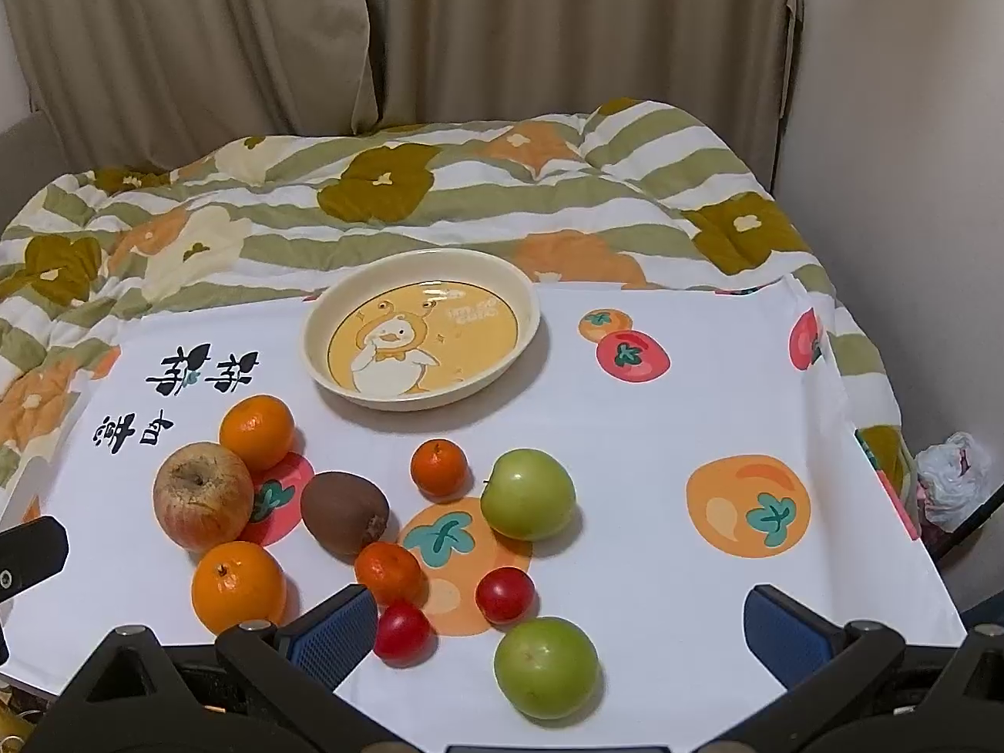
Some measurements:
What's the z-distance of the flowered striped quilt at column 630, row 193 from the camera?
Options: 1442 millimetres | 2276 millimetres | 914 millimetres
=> 914 millimetres
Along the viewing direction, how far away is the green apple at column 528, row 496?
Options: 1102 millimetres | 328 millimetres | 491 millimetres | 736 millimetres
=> 328 millimetres
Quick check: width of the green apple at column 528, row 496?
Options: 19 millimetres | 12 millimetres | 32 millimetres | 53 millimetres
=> 53 millimetres
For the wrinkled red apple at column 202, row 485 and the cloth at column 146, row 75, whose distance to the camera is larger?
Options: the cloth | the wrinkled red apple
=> the cloth
